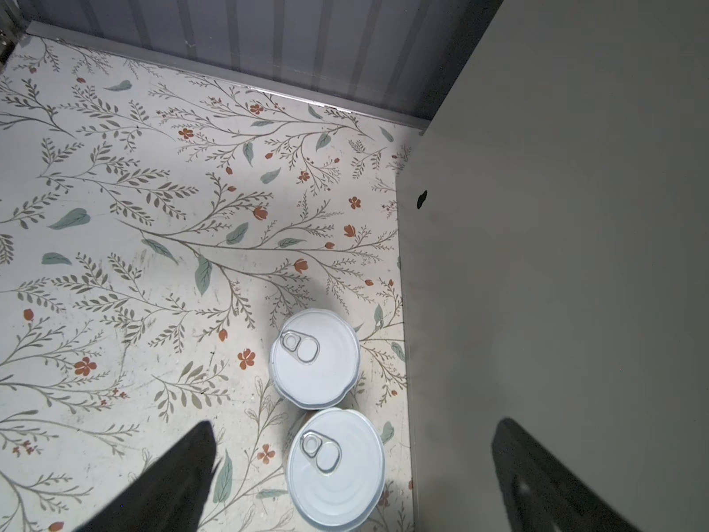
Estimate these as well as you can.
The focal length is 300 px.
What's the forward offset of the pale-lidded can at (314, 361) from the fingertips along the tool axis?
Approximately 124 mm.

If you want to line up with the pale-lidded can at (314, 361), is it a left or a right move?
Left.

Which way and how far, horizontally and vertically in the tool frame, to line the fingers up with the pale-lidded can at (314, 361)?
Left: 30 mm, down: 86 mm.

